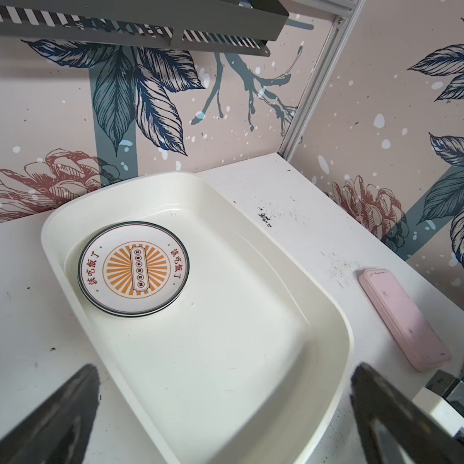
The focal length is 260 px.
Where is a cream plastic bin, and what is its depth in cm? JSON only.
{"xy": [229, 369], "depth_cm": 40.8}
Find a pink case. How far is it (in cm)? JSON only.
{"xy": [420, 343], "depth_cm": 50.8}
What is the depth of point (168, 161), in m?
0.667
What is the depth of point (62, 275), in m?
0.346
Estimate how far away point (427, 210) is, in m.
0.694
